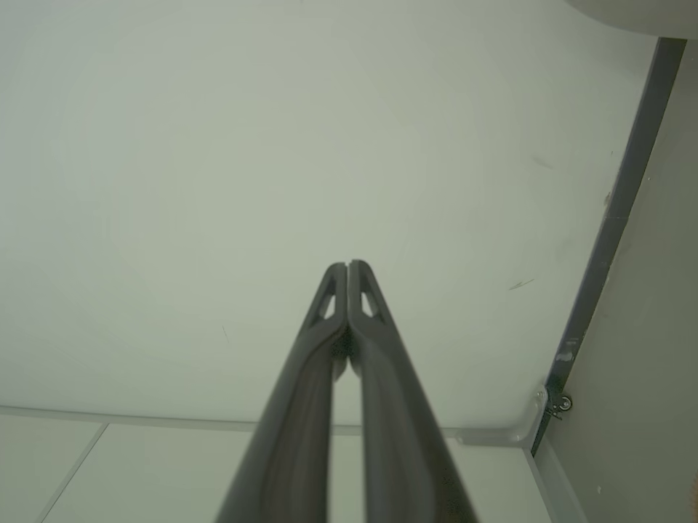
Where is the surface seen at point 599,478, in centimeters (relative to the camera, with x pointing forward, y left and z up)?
(80.8, -58.3, -50.4)

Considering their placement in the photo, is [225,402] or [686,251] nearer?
[686,251]

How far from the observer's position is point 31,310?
849 mm

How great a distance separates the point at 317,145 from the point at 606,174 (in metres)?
0.560

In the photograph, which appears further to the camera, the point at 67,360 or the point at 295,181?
the point at 67,360

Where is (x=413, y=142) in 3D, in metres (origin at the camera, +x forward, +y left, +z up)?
(0.696, -0.119, 0.220)

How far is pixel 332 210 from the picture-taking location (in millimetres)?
761

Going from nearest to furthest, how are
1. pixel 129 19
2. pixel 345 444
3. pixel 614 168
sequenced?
pixel 129 19
pixel 614 168
pixel 345 444

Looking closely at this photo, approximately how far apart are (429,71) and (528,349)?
2.298 feet

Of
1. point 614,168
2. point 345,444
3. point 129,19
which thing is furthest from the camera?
point 345,444

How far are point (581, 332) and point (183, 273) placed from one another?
0.964 metres

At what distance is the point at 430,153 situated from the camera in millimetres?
707

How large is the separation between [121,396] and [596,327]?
4.215 feet

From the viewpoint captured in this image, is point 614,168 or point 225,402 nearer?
point 614,168

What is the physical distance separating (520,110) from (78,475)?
4.273ft

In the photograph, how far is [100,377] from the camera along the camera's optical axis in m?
0.964

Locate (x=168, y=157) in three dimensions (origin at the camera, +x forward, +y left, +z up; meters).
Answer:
(0.695, 0.348, 0.201)

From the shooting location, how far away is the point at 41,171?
695mm

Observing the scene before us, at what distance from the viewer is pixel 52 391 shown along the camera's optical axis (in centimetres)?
99.5

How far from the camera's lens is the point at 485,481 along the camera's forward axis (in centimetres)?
93.0

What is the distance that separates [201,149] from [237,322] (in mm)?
410

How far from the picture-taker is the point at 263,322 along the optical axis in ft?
2.893

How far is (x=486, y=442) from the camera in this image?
1.035m
